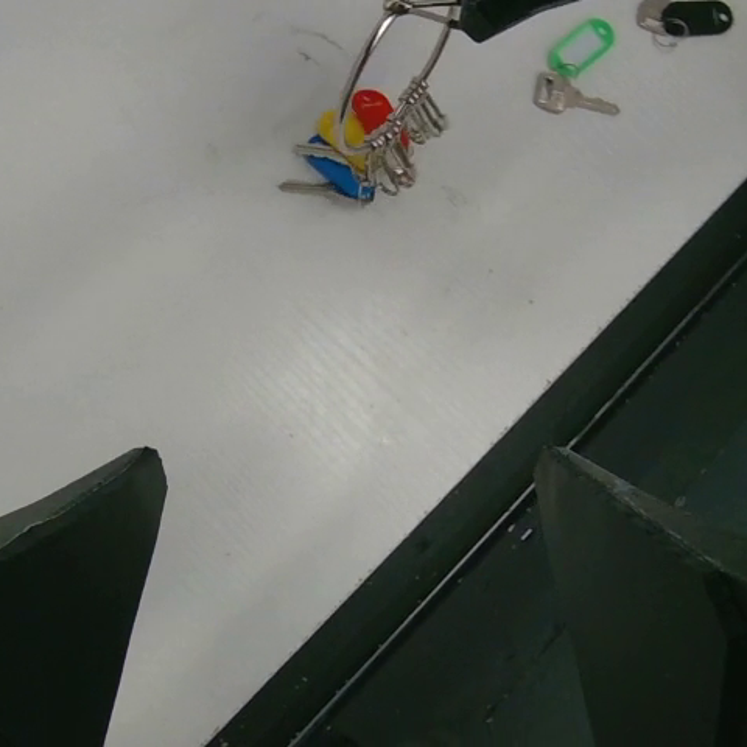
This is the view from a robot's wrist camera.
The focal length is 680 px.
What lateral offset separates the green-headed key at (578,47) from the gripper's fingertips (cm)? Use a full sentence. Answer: The sideways correction needed to align the end effector with the green-headed key at (578,47) is 13.3 centimeters right.
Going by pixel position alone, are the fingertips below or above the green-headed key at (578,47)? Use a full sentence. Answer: In the photo, the fingertips are below the green-headed key at (578,47).
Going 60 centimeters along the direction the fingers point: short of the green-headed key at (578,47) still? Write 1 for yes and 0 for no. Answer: 0
